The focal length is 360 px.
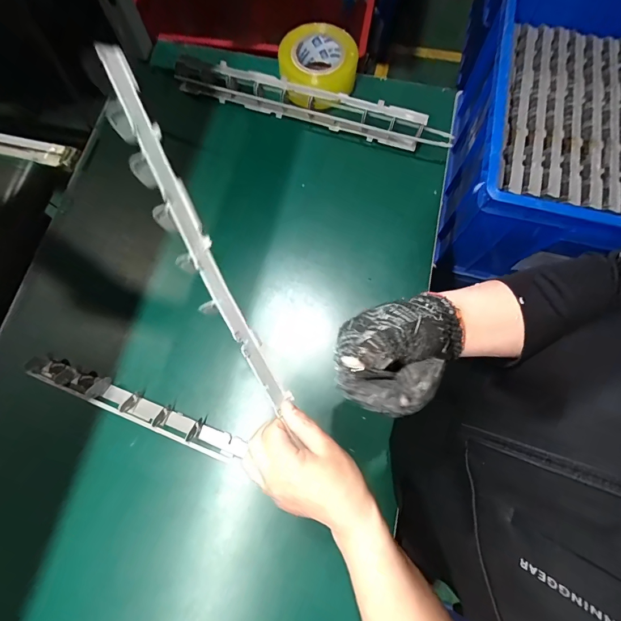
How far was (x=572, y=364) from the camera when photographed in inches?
8.76

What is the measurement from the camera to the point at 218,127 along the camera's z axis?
2.015 ft

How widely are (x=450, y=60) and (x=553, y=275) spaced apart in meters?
1.85

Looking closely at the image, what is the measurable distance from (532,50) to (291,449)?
926mm

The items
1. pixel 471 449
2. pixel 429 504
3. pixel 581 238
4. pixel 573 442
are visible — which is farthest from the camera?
pixel 581 238

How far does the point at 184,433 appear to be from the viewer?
47.1cm

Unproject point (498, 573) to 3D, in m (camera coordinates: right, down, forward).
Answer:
(0.108, 0.151, 0.206)

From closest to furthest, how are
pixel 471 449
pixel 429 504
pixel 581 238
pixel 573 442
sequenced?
pixel 573 442, pixel 471 449, pixel 429 504, pixel 581 238

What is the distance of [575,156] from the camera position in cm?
66.0

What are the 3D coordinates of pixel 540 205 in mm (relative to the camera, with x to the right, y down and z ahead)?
(353, -161, 548)

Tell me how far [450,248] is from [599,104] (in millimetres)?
380

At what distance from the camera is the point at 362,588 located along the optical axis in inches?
11.61

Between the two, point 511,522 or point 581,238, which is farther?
point 581,238

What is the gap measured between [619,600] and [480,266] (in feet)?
2.39

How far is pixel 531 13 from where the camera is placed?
0.73m

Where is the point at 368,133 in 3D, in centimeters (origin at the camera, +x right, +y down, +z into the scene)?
(9.4, -29.0, 58.7)

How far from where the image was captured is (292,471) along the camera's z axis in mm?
291

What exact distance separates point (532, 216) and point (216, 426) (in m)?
0.58

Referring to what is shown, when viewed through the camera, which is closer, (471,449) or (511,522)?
(511,522)

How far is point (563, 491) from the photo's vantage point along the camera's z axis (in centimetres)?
19.1

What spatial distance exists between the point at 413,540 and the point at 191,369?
0.39m

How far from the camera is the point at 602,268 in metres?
0.31
